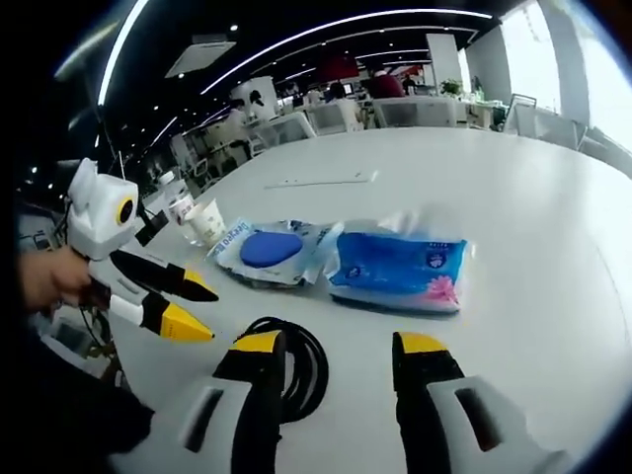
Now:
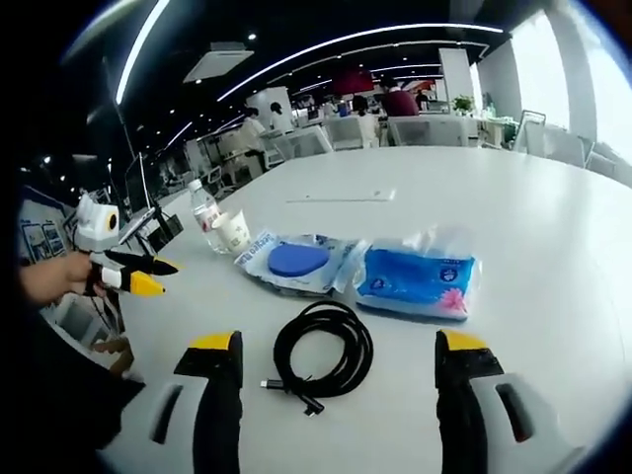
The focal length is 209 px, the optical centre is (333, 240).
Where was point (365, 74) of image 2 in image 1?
[351, 61]
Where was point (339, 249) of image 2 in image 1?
[313, 234]
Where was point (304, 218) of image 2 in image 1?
[281, 204]
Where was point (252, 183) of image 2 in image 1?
[233, 172]
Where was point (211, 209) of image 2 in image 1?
[185, 201]
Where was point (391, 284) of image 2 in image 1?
[369, 273]
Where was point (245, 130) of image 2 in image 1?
[231, 121]
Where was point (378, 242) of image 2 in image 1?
[352, 224]
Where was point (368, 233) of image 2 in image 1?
[346, 216]
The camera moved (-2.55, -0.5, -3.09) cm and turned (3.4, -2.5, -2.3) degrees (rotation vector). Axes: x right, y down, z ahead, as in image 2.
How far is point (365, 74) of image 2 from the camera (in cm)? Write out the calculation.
Same point in image 1: (351, 61)
Lens distortion: too large to triangulate
Estimated depth ≈ 281.8 cm
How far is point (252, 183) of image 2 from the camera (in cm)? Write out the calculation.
Same point in image 1: (233, 172)
Lens distortion: too large to triangulate
Estimated depth ≈ 98.9 cm
